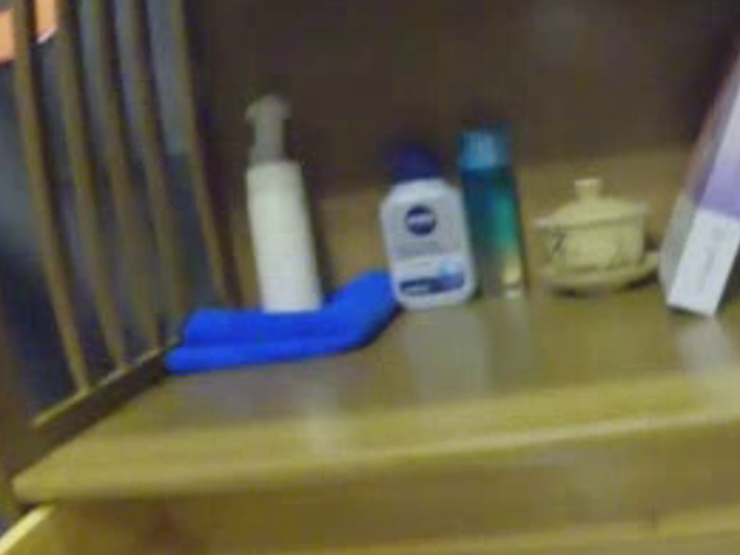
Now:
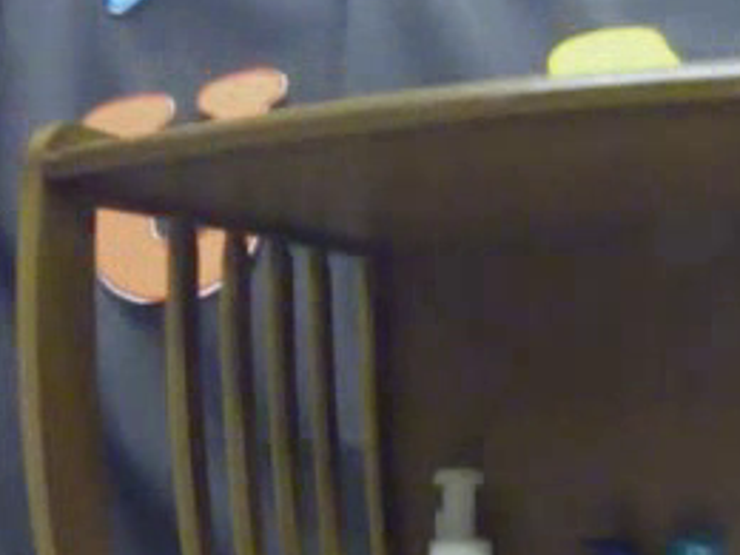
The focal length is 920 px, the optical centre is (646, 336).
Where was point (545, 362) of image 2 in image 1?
[333, 8]
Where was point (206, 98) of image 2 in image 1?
out of view
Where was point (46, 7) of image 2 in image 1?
out of view
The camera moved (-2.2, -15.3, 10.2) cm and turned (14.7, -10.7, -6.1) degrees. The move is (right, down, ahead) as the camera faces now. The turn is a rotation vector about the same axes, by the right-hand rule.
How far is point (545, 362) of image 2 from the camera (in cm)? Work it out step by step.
Match in image 1: (333, 8)
Lens distortion: too large to triangulate
Estimated depth ~ 62.5 cm
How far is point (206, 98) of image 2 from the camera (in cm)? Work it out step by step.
Match in image 1: out of view, so can't triangulate
Estimated depth ~ 101.6 cm
